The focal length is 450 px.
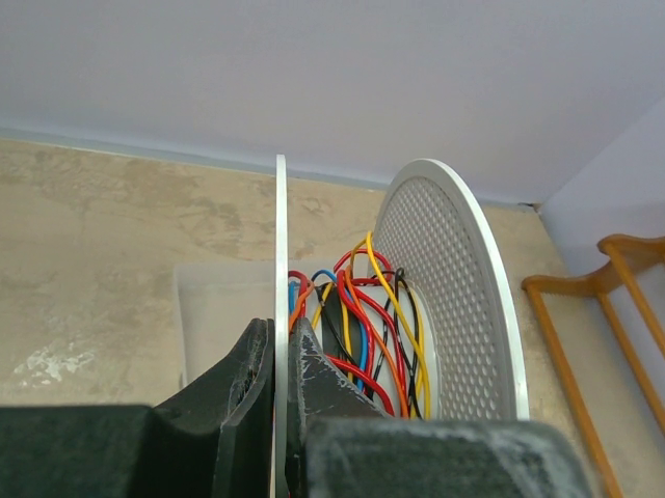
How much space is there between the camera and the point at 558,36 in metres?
0.688

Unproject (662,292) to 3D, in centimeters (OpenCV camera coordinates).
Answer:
(55.0, 7.2, 76.9)

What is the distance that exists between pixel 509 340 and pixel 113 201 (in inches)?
24.93

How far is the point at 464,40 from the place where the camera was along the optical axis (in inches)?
26.30

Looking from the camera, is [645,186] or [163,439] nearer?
[163,439]

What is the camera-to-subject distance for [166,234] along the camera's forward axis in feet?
2.073

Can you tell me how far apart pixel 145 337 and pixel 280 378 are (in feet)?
1.627

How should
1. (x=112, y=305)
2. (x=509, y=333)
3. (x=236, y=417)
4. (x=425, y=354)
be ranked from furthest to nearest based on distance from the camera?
1. (x=112, y=305)
2. (x=425, y=354)
3. (x=509, y=333)
4. (x=236, y=417)

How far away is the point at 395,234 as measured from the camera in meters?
0.219

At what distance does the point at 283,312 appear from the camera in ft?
0.393

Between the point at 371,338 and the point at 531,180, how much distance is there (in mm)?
897

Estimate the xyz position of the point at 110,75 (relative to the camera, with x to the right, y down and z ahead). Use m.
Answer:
(-0.316, -0.248, 0.617)

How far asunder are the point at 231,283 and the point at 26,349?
0.253m

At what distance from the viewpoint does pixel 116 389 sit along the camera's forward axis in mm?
491

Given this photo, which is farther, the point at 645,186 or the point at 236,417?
the point at 645,186

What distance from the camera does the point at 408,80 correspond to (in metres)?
0.709

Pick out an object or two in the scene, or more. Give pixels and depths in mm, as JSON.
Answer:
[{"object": "perforated disc", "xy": [454, 301], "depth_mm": 161}]

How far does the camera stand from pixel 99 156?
0.668 meters
